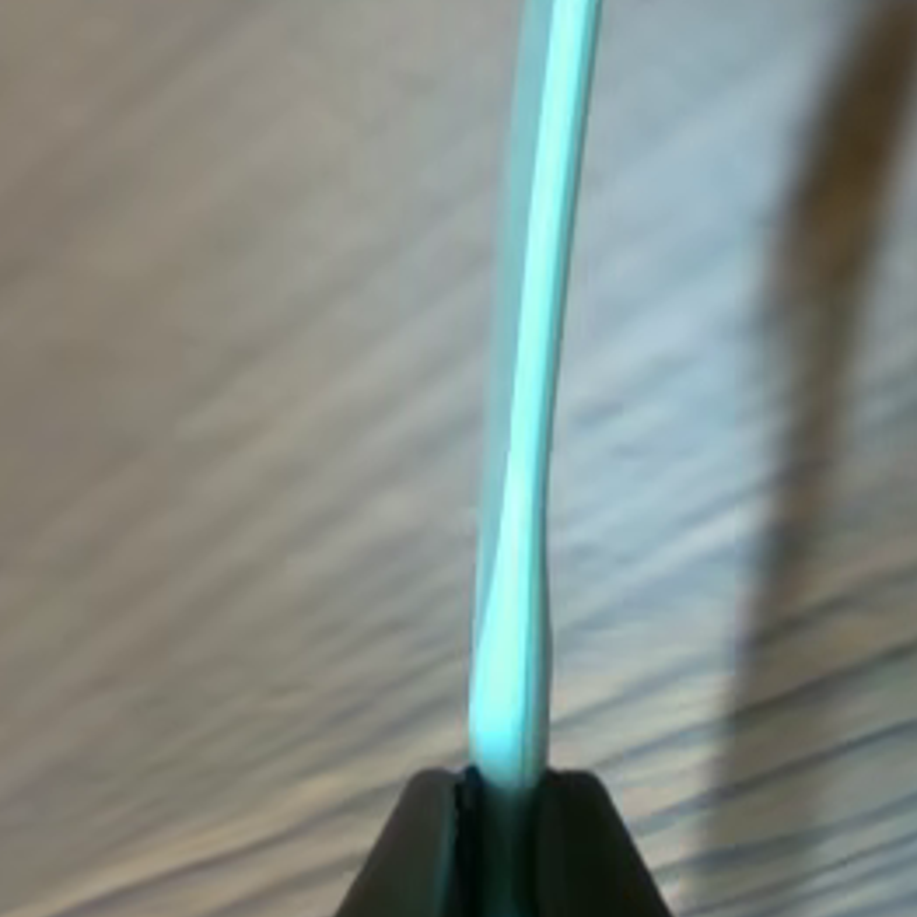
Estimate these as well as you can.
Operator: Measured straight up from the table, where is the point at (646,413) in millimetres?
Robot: 0 millimeters
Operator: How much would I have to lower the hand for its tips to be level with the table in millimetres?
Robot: 82 millimeters
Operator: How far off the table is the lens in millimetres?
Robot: 165 millimeters
